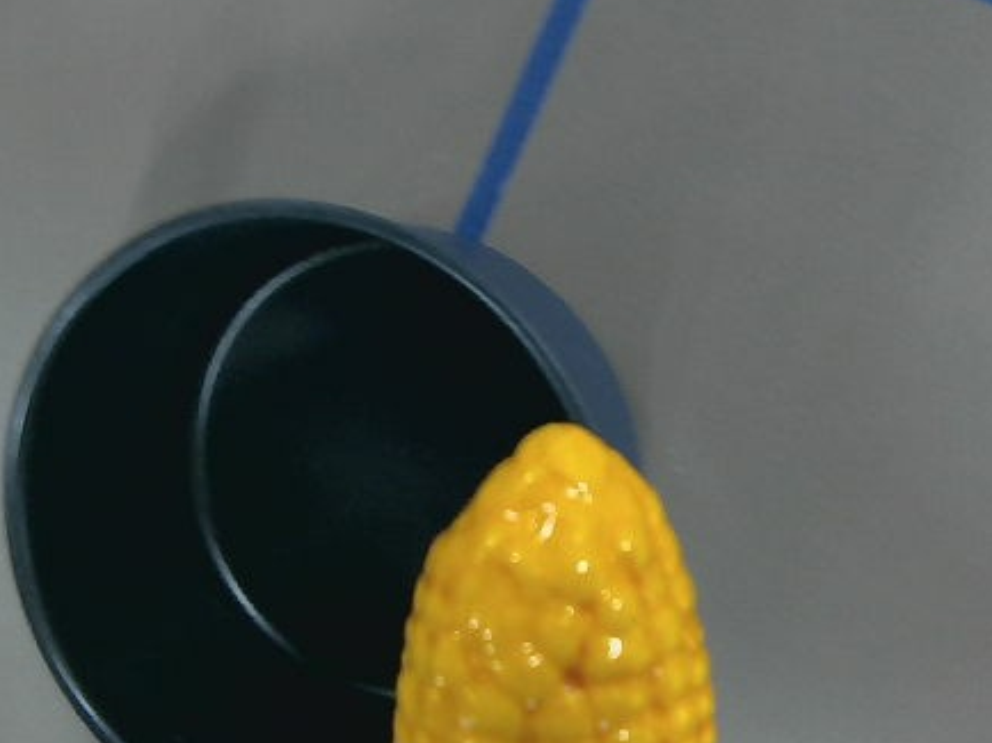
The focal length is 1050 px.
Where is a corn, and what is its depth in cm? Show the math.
Location: (554, 716)
Edges: (401, 678), (707, 678)
Apparent size = 707 - 401 = 306 px
Real size ≈ 4.1 cm
Distance = focal length · real size / apparent size = 1050 · 4.1 / 306 = 14.1 cm
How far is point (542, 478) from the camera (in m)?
0.140
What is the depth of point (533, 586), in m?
0.130
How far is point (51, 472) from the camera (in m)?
0.301
